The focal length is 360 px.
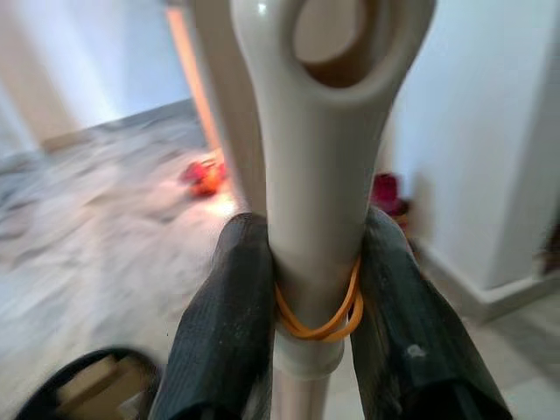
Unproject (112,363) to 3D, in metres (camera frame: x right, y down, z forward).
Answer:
(-0.352, 0.319, 0.735)

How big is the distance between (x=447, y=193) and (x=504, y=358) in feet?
1.333

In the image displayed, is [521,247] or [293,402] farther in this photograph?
[521,247]

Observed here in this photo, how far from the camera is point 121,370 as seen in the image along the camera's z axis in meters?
0.745

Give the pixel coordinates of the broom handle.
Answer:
(320, 175)

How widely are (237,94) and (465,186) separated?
0.570m

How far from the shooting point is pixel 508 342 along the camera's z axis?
2.829ft

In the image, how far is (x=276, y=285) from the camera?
0.255 ft

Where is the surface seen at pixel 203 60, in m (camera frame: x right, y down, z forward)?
(-0.180, -0.332, 0.804)

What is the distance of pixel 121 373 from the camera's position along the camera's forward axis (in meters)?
0.744

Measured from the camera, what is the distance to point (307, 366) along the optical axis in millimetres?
98

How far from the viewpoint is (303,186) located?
64mm

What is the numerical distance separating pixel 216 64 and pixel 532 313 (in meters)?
0.988

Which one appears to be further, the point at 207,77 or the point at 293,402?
the point at 207,77

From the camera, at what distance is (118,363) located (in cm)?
74.3

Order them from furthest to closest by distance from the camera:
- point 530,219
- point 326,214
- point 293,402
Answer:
point 530,219
point 293,402
point 326,214

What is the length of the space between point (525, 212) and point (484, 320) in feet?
1.007

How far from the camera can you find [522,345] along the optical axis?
0.852 metres
